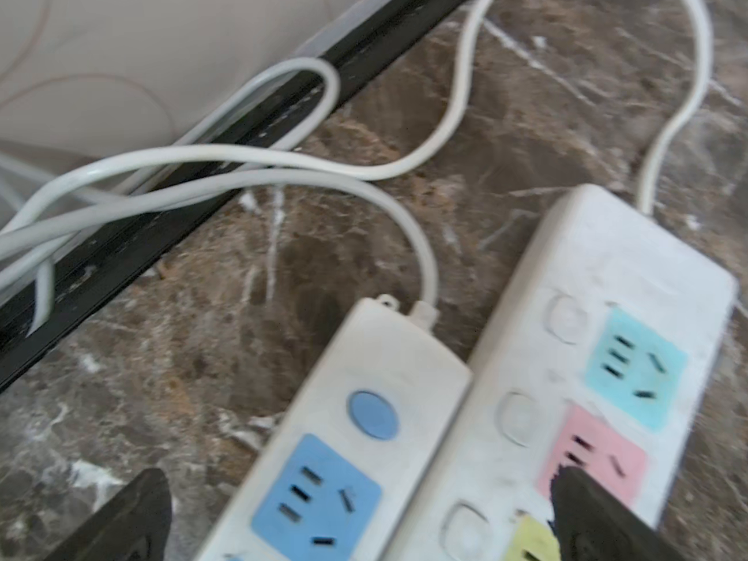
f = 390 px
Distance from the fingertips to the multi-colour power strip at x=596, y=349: 12 cm.
